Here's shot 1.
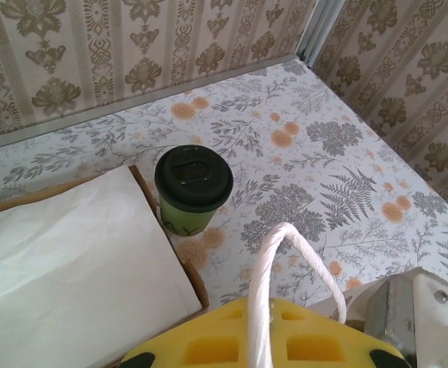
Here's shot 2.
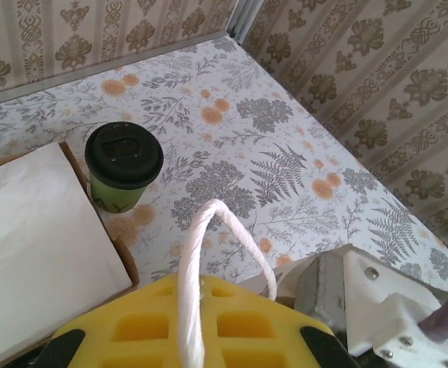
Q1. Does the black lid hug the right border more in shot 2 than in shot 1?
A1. no

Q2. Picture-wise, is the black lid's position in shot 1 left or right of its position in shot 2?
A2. right

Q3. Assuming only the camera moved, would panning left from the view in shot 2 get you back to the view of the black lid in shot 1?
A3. yes

